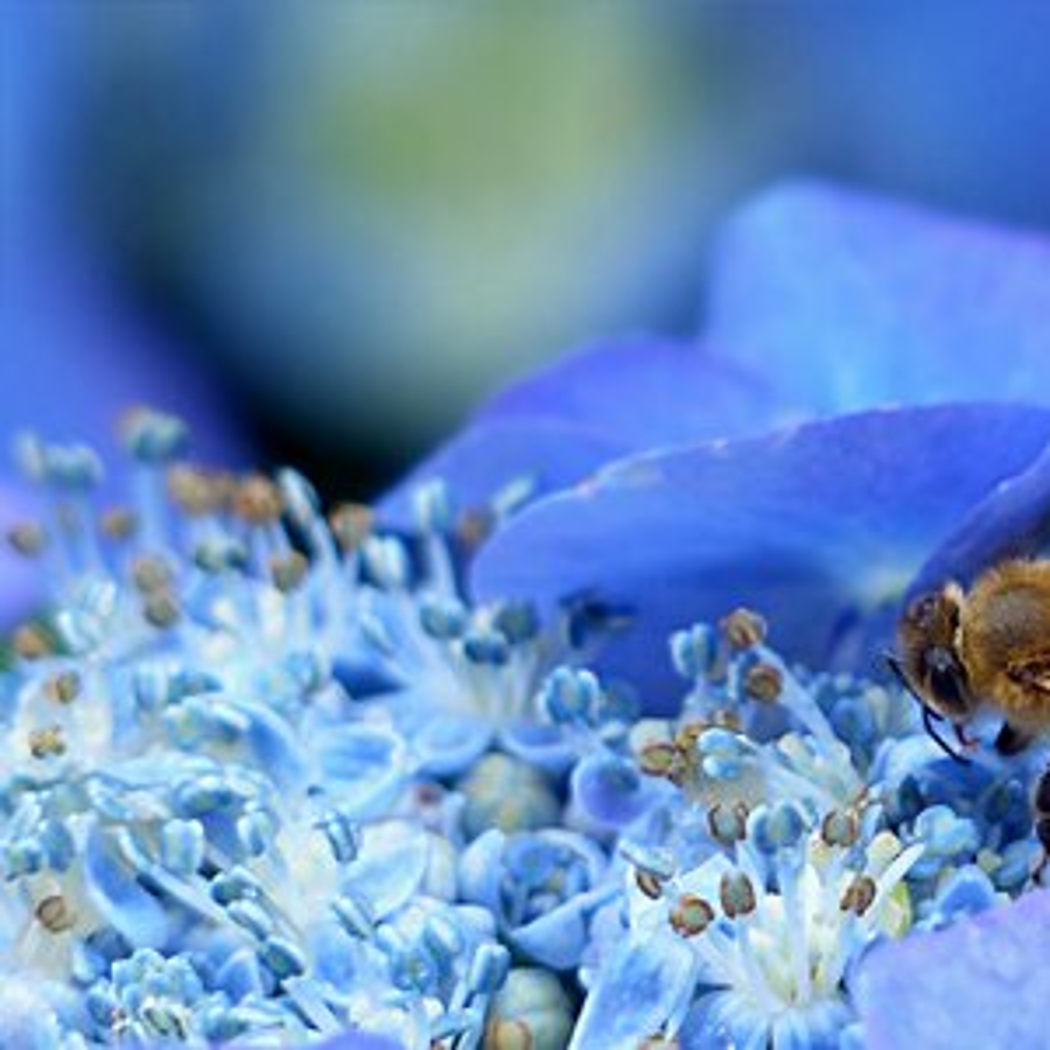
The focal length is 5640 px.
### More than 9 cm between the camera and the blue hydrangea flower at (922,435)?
Yes

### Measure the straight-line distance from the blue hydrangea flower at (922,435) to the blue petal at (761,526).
The estimated distance from the blue petal at (761,526) to the blue hydrangea flower at (922,435) is 0.7 cm.

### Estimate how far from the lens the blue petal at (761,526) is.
Measured from the camera, the blue petal at (761,526) is 18.6 cm away.

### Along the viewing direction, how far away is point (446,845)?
The z-distance from the camera to point (446,845) is 18.0 cm.

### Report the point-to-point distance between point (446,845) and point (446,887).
A straight line from point (446,845) to point (446,887) would be 0.2 cm long.

